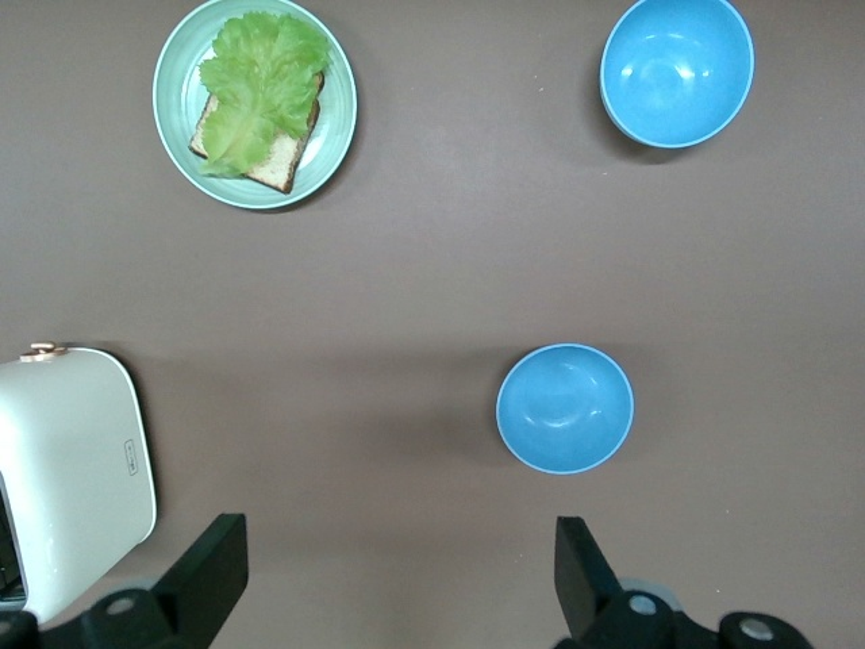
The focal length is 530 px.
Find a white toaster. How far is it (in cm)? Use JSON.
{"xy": [76, 476], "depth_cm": 46.8}
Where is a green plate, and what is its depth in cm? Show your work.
Pixel: (179, 91)
Edge pixels: (153, 104), (356, 104)
Size in the image = 356 − 153 = 203 px
Physical size ≈ 19.9 cm
Depth = focal length × physical size / size in the image = 530 × 19.9 / 203 = 52.0 cm
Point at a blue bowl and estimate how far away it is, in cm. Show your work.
Pixel: (677, 61)
Edge pixels: (600, 74), (752, 74)
Size in the image = 752 − 600 = 152 px
Physical size ≈ 13.0 cm
Depth = focal length × physical size / size in the image = 530 × 13.0 / 152 = 45.3 cm
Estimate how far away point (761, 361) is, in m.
0.550
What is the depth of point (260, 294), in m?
0.555
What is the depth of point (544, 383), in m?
0.553
